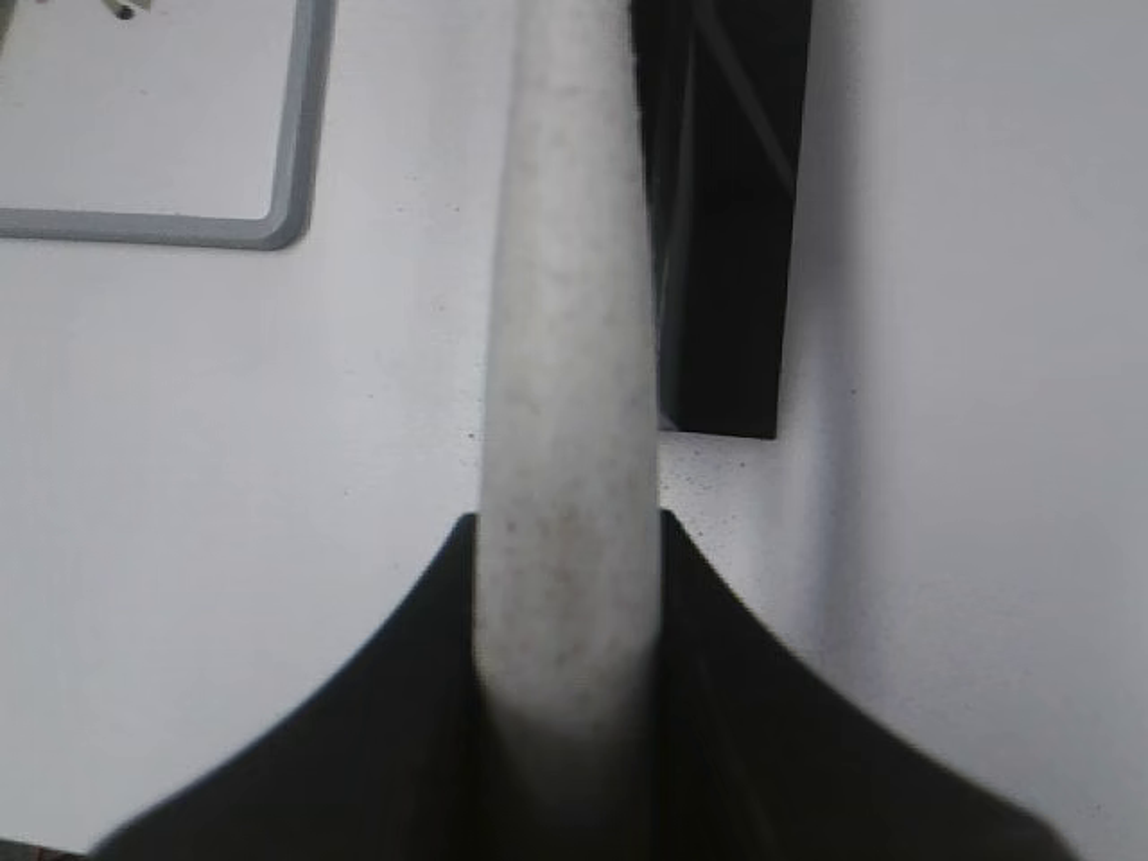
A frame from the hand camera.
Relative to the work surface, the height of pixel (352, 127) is 0.0 centimetres.
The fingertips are 16.2 centimetres off the work surface.
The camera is 28.3 centimetres above the work surface.
